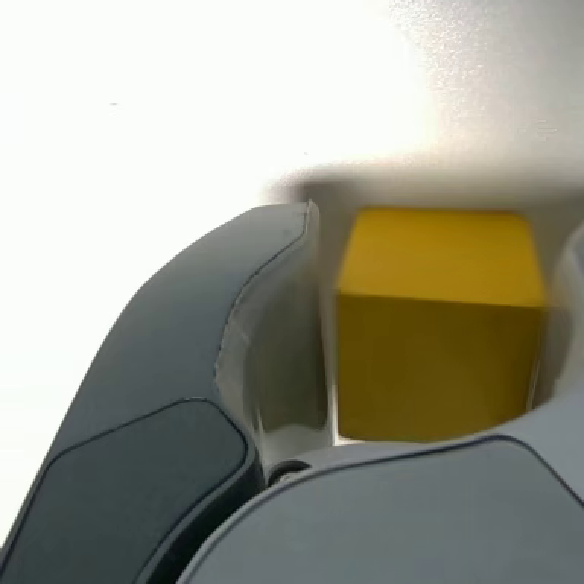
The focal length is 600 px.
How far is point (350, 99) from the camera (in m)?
0.136
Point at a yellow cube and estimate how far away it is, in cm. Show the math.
Pixel: (440, 286)
Edge pixels: (338, 325), (542, 325)
Size in the image = 542 − 338 = 204 px
True size ≈ 3.8 cm
Distance = focal length × true size / size in the image = 600 × 3.8 / 204 = 11.2 cm
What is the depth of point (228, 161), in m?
0.150
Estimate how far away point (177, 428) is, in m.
0.072
